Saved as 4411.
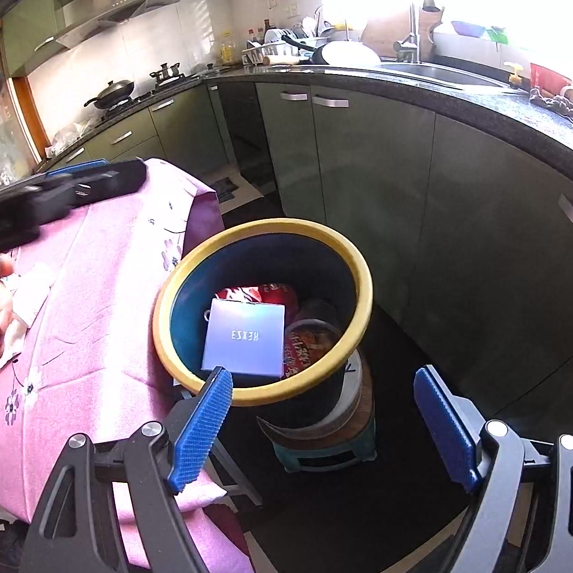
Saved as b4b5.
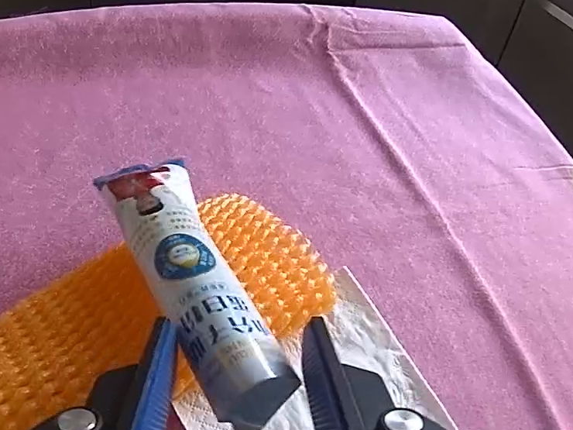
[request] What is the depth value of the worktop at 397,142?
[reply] It's roughly 28.1 centimeters from the lens.
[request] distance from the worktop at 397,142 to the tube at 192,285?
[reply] Just about 20.4 centimeters.
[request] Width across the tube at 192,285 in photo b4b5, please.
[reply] Around 2.2 centimeters, I'd say.
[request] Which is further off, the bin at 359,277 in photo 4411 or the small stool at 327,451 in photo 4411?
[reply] The small stool is the farther one.
